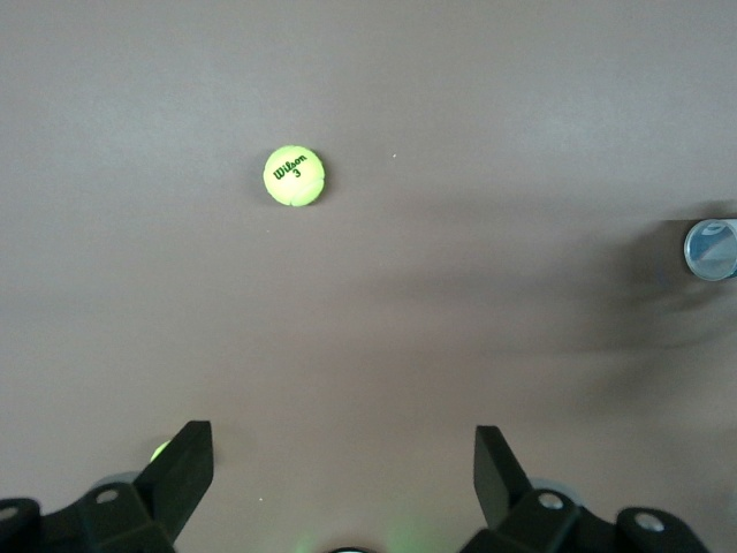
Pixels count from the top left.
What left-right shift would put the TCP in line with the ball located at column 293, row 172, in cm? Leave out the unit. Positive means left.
7.7
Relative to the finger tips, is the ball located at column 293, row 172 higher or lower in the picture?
higher
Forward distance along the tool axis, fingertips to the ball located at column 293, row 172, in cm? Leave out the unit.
33.8
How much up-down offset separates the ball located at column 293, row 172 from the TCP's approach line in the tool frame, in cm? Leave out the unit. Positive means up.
15.3
